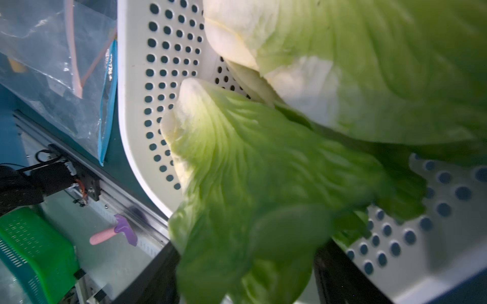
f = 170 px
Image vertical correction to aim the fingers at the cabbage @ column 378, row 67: Up
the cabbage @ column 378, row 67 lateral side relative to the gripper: Right
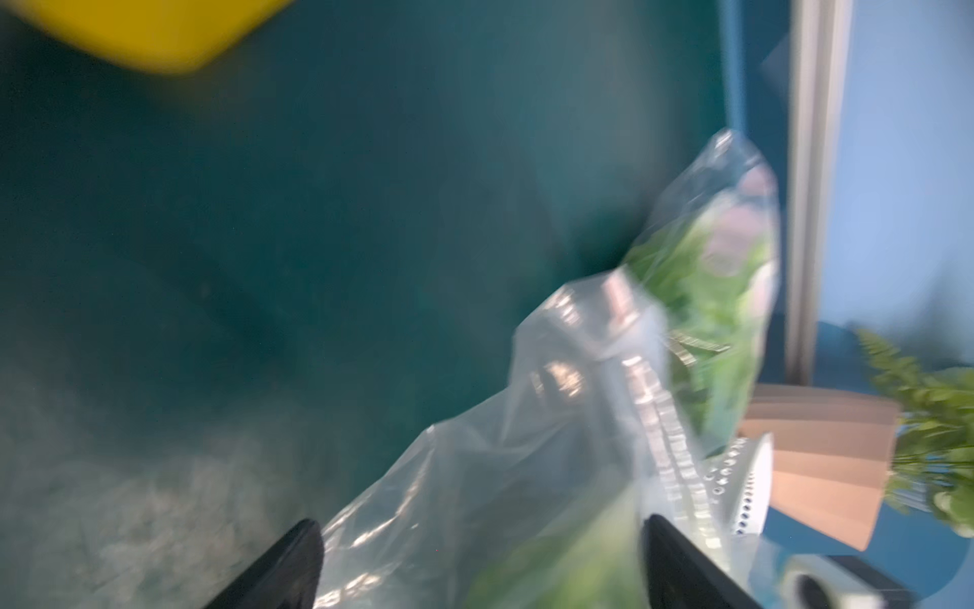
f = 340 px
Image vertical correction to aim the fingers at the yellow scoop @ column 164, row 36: Up
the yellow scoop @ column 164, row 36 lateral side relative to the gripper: Left
